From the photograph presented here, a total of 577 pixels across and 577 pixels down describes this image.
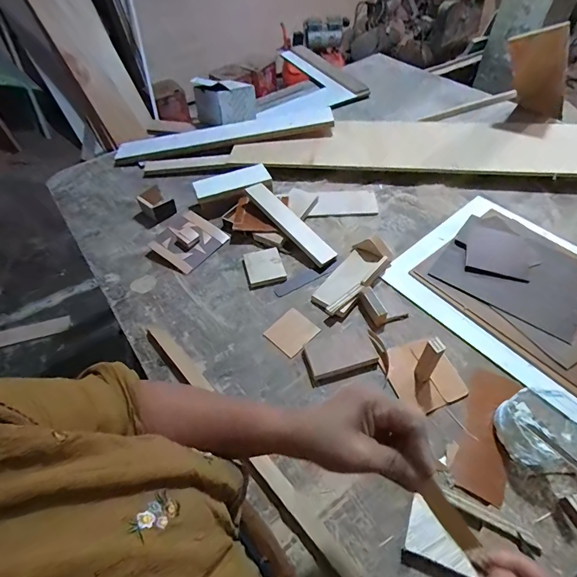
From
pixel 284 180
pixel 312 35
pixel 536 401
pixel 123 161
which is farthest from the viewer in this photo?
pixel 312 35

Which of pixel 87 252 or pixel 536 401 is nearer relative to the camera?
pixel 536 401

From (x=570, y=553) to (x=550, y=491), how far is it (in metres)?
0.062

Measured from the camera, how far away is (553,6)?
4.077 feet

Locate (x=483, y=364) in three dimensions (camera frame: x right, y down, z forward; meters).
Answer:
(0.306, 0.119, 0.557)

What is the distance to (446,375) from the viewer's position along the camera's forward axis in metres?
0.533

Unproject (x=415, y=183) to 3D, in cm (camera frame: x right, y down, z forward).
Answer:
(29.2, -24.2, 81.5)

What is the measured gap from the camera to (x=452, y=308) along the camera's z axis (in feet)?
2.016

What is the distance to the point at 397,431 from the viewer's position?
11.33 inches

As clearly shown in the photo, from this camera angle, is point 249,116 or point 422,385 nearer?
point 422,385

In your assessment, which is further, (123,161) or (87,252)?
(123,161)

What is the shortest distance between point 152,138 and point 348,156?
0.525 metres

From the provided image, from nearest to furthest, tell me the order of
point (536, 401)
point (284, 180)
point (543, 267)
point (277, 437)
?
1. point (277, 437)
2. point (536, 401)
3. point (543, 267)
4. point (284, 180)

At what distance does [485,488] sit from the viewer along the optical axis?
0.448 m

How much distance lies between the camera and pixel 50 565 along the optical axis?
0.544ft

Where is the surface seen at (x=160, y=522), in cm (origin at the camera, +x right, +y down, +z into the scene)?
(-8.1, 14.8, 22.4)

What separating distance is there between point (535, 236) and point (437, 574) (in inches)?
24.03

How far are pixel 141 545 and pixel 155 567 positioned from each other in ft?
0.046

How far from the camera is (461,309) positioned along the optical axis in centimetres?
61.0

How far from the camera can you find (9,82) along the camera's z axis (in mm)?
2115

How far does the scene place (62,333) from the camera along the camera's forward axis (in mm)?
1636

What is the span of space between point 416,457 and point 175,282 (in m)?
0.533

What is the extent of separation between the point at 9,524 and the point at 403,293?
585 millimetres
